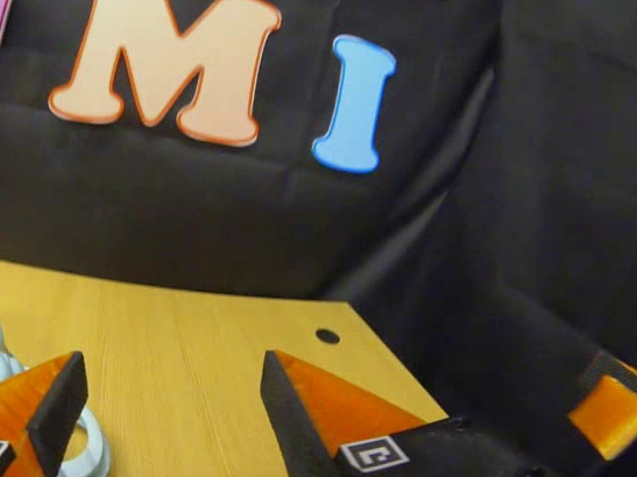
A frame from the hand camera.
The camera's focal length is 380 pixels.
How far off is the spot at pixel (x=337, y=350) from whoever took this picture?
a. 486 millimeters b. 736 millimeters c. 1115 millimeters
b
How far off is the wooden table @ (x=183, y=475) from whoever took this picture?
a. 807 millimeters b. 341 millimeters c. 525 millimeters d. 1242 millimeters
b
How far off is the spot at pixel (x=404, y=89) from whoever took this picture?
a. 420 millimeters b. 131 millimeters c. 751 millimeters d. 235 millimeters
c
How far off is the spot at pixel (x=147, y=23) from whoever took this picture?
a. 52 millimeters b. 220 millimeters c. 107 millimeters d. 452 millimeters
d
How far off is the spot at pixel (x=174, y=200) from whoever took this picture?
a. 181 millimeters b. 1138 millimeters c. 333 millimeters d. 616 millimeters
d
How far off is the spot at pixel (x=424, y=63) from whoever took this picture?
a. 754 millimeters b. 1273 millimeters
a
